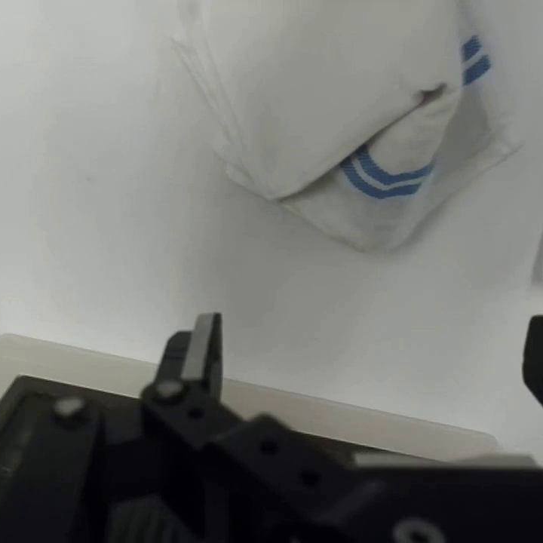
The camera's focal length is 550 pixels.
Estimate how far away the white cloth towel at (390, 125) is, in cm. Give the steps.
True size ≈ 19.8 cm
Endpoints: (220, 125), (509, 125)
Size in pixels = 509 - 220 = 289 px
Depth = focal length · true size / size in pixels = 550 · 19.8 / 289 = 37.7 cm
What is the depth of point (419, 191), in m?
0.376
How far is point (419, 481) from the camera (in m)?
0.093
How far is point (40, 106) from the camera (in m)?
0.405
